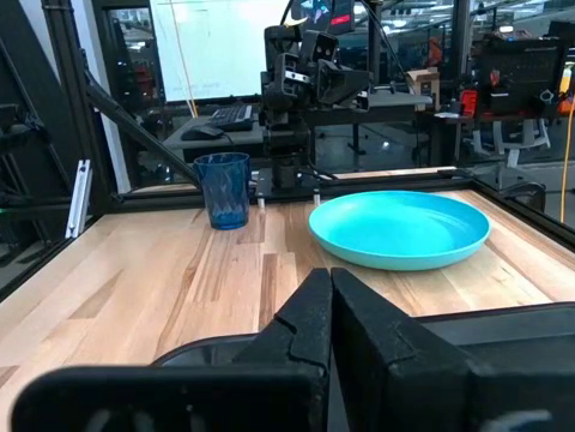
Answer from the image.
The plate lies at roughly 61 centimeters from the camera.
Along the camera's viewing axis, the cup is 61 centimeters out.
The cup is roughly 7 centimeters across.
